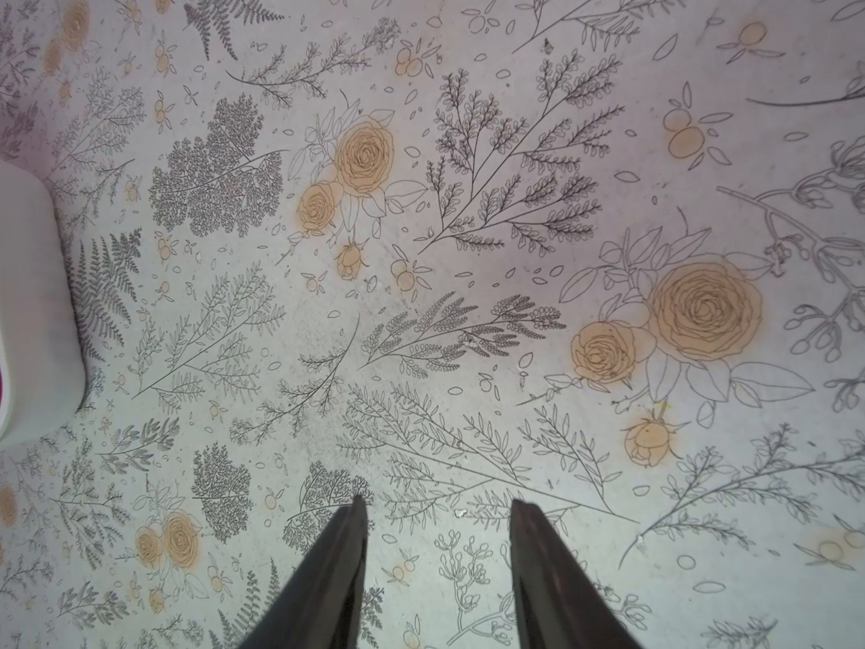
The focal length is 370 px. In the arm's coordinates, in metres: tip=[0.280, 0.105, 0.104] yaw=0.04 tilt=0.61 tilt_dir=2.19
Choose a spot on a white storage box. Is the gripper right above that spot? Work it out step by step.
White storage box: pixel (11, 208)
Where the gripper would land: (504, 438)
Gap right in the picture ≈ -0.396 m
Gap up in the picture ≈ 0.141 m
Picture right, in the arm's axes = (cos(yaw), sin(yaw)) = (cos(0.04), sin(0.04)) = (0.999, 0.040)
Picture up, in the arm's axes = (-sin(yaw), cos(yaw)) = (-0.040, 0.999)
Move = gap right × picture right + gap up × picture up = -0.396 × (0.999, 0.040) + 0.141 × (-0.040, 0.999) = (-0.401, 0.125) m
Target = tip + move = (0.280, 0.105) + (-0.401, 0.125) = (-0.121, 0.230) m
Length of the move = √((-0.401)² + 0.125²) = 0.420 m
Lined up (within 0.02 m)? 0.420 ≥ 0.02, so no
